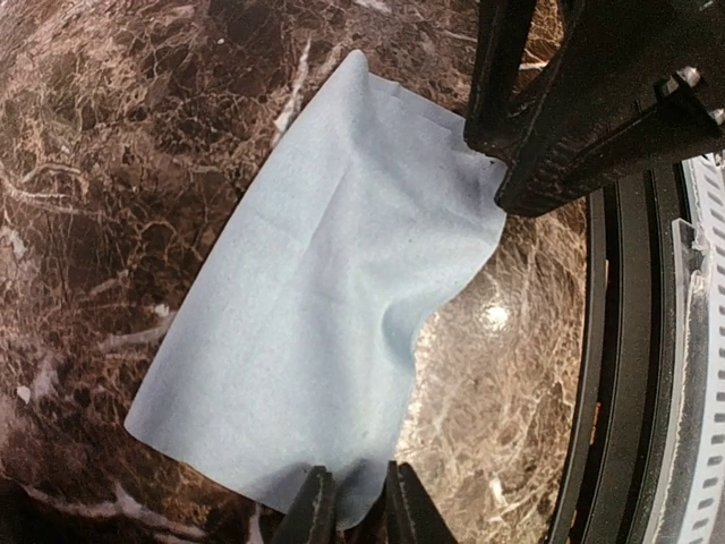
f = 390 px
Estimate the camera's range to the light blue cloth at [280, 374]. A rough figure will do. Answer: About 10 centimetres.
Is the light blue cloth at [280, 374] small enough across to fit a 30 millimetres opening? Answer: No
